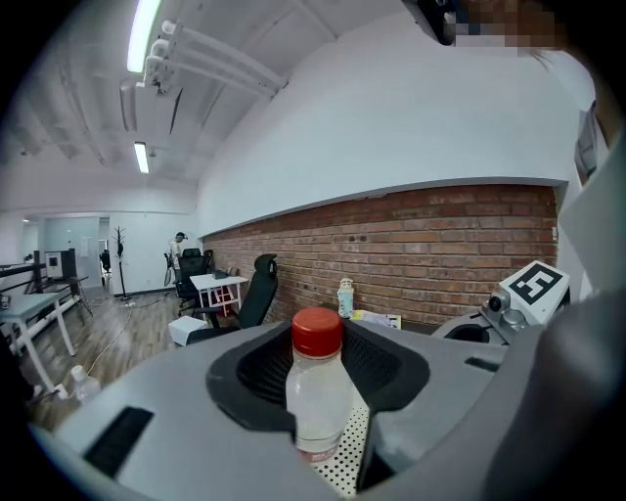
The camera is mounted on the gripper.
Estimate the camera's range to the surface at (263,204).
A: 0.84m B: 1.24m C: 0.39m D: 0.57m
B
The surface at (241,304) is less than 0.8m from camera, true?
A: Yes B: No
B
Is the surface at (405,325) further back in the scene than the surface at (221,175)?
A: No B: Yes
A
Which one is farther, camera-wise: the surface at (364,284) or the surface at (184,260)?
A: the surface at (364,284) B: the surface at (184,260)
B
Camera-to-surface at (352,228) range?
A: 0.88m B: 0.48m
A
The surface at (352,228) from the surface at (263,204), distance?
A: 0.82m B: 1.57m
A
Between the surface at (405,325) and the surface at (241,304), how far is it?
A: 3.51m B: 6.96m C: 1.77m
C
